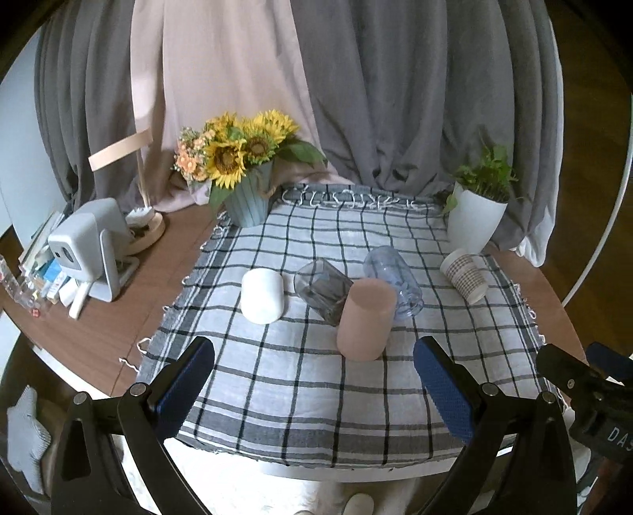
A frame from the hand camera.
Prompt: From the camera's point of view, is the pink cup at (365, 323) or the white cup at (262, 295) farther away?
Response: white cup

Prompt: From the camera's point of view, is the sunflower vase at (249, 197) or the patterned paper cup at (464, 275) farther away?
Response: sunflower vase

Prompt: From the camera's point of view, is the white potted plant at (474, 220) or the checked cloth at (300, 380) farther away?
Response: white potted plant

